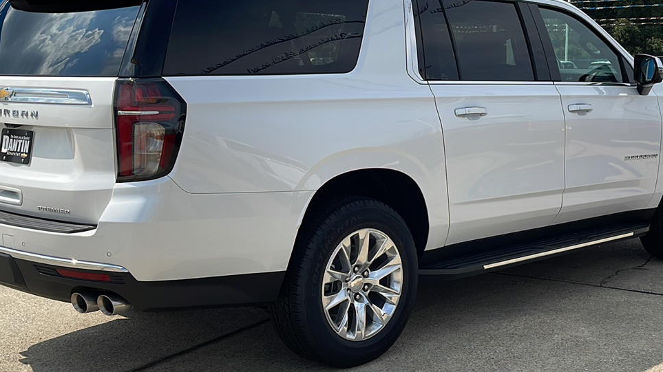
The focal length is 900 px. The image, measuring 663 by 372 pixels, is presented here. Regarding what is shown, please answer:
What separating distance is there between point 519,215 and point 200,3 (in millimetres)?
2273

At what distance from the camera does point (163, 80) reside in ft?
12.5

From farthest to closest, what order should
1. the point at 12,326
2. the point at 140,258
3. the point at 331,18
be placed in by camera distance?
the point at 12,326
the point at 331,18
the point at 140,258

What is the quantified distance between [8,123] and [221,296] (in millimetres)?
1297

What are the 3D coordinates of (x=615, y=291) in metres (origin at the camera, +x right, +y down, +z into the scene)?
(1.86, 0.69, 5.77)

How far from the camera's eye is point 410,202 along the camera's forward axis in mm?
4775

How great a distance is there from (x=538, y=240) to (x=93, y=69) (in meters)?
2.87

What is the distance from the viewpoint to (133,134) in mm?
3782

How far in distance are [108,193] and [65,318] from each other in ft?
6.28

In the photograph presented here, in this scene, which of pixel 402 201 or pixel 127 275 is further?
pixel 402 201

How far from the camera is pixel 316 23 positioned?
4378 mm

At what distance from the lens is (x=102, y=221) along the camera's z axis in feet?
12.5

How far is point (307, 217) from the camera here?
4.26 m

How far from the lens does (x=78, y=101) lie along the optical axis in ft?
12.8

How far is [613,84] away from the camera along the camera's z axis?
19.3 feet

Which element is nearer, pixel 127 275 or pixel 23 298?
pixel 127 275

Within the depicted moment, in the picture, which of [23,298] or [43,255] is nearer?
[43,255]

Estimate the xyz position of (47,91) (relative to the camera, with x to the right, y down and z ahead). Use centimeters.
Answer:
(-124, -41, 406)

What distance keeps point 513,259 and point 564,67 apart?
1369 millimetres

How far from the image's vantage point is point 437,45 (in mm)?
4877

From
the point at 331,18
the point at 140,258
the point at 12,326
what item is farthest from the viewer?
the point at 12,326

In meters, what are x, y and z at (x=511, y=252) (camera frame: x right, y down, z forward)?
(1.04, 0.39, 5.14)

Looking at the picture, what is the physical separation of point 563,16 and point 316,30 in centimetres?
221
